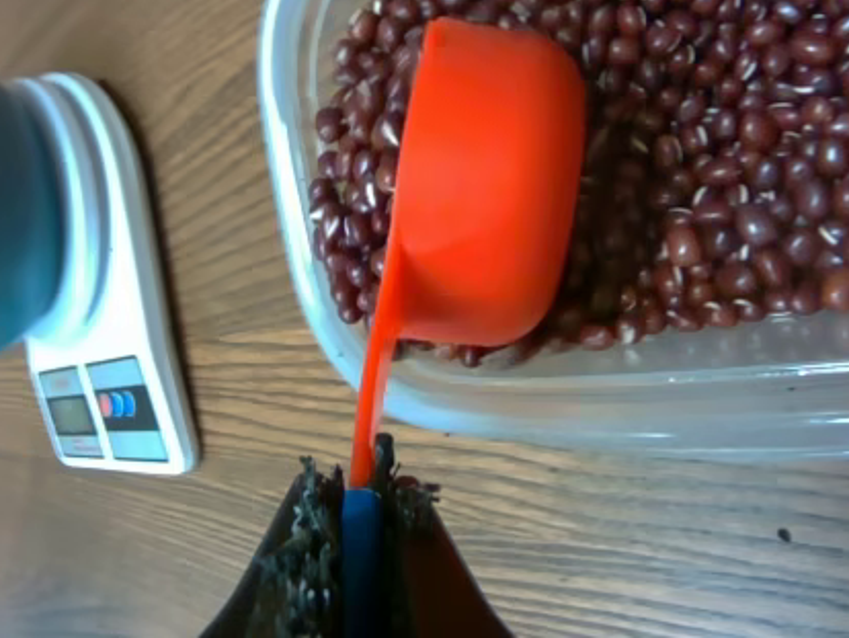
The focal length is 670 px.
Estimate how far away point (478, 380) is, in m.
0.129
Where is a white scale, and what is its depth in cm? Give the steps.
Pixel: (103, 357)
Endpoints: (48, 74), (126, 471)
Size in pixels = sqrt((126 - 48)^2 + (471 - 74)^2) = 405 px
Real size ≈ 21.1 cm
Depth = focal length * real size / size in pixels = 670 * 21.1 / 405 = 34.9 cm
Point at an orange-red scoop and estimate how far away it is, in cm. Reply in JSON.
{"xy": [491, 163], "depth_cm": 11.0}
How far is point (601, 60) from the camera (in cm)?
13.9
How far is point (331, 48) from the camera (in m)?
0.154
